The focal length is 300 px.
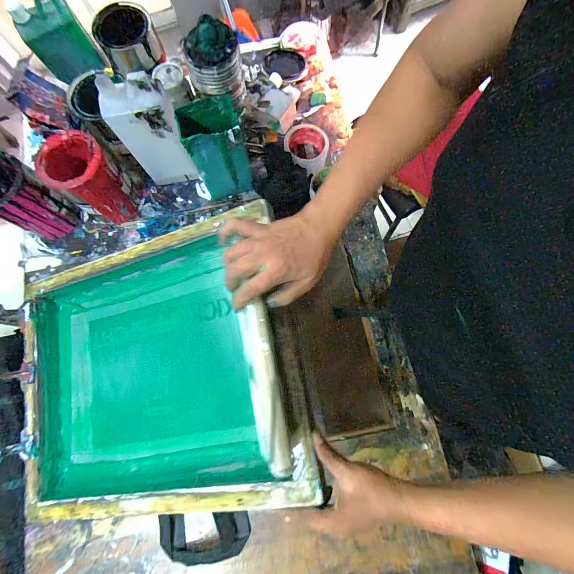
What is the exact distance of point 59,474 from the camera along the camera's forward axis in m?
0.487

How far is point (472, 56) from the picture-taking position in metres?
0.313

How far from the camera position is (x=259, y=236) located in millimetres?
349

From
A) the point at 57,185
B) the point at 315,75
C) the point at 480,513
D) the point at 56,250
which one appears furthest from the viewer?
the point at 315,75

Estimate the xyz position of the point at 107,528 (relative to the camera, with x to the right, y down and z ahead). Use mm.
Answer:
(-319, 428, 526)

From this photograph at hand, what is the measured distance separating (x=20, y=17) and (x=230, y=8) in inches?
58.87

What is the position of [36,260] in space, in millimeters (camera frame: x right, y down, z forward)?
(-531, -55, 628)

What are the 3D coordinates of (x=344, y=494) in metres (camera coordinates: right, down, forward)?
(0.069, 0.247, 0.352)

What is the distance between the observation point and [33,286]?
1.847ft

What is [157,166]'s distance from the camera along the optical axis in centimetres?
58.7

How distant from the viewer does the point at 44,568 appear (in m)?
0.507

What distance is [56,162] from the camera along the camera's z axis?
515mm

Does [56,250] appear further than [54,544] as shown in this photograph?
Yes

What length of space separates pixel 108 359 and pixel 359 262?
512 mm

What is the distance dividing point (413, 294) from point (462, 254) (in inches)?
4.66

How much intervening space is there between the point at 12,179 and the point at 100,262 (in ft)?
0.770

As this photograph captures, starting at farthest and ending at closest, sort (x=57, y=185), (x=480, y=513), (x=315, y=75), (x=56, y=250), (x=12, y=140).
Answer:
(x=12, y=140), (x=315, y=75), (x=56, y=250), (x=57, y=185), (x=480, y=513)

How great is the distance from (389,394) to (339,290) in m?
0.217

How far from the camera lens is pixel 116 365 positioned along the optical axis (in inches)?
21.07

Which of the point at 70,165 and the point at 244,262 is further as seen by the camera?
the point at 70,165

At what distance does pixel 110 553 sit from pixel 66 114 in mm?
784

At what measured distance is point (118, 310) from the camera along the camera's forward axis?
53.8 centimetres

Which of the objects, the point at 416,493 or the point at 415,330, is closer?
the point at 416,493
